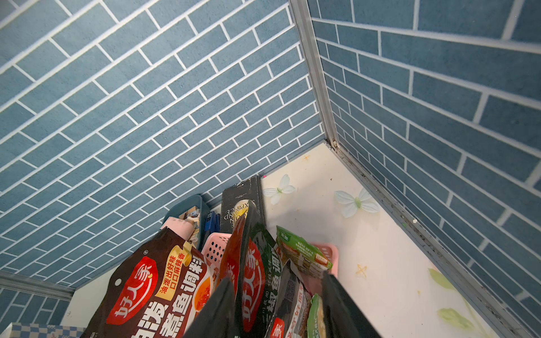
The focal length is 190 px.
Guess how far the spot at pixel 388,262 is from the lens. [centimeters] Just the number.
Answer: 39
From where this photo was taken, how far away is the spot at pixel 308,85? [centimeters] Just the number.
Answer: 58
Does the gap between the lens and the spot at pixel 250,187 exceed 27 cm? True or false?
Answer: true
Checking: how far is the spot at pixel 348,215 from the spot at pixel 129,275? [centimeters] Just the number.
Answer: 47
